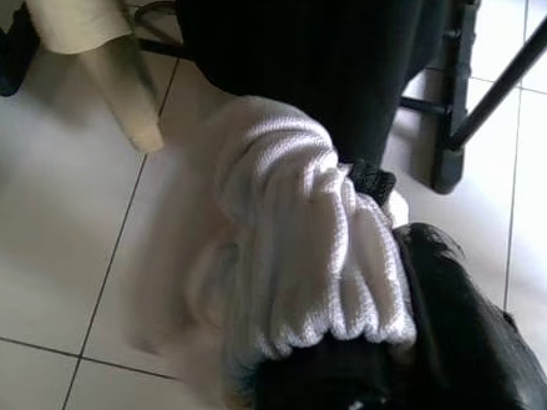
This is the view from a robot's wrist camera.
Prompt: If I'm looking through this camera, how far away is the spot at pixel (228, 362) (millimeters)?
Response: about 67 millimeters

Prompt: Compared with the white knitted garment at pixel (294, 249), is the spot at pixel (546, 271) closer to the camera?
Response: no

Prompt: Which object, the spot at pixel (61, 97) or the spot at pixel (470, 298), has more distance to the camera?
Response: the spot at pixel (61, 97)

Prompt: From the camera, how far is the spot at pixel (152, 126) (millimeters)?
Response: about 721 millimeters

Prompt: Which is the closer of the two, the spot at pixel (447, 177) or the spot at pixel (305, 198)?
Response: the spot at pixel (305, 198)

Prompt: Tell me how far it is between the spot at pixel (546, 271) and the white knitted garment at pixel (294, 249). I need it in millimeters.
Response: about 787 millimeters

